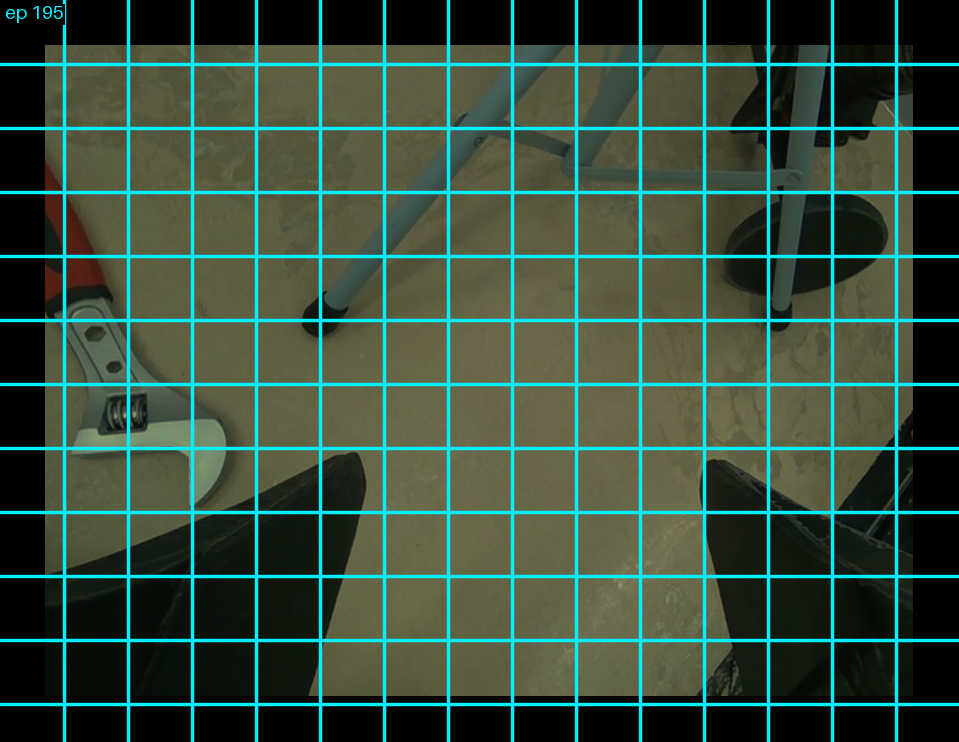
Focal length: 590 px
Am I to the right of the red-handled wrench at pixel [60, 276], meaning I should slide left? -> yes
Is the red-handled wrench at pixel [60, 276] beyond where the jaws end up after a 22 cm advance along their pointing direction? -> no
